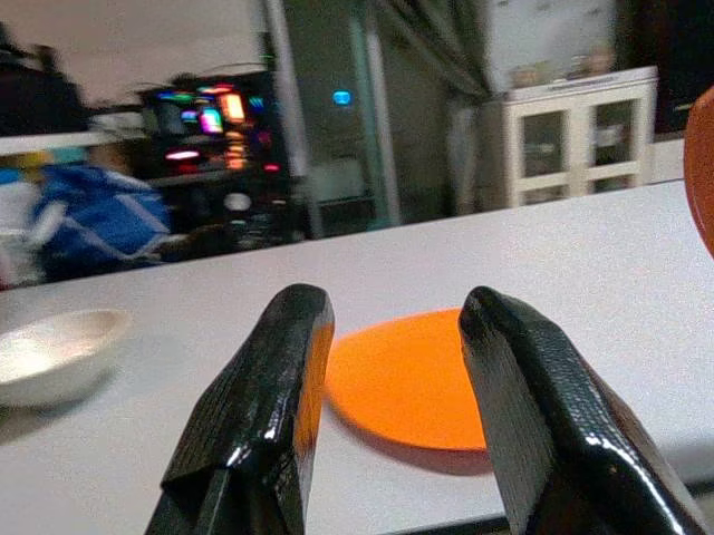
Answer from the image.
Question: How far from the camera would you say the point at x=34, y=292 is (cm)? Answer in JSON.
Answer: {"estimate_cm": 86.5}

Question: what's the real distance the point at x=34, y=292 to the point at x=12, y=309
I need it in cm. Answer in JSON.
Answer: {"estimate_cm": 6.1}

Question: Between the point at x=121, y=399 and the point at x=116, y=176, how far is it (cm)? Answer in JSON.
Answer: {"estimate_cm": 78.6}

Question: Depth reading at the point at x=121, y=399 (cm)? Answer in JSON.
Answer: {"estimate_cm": 44.7}

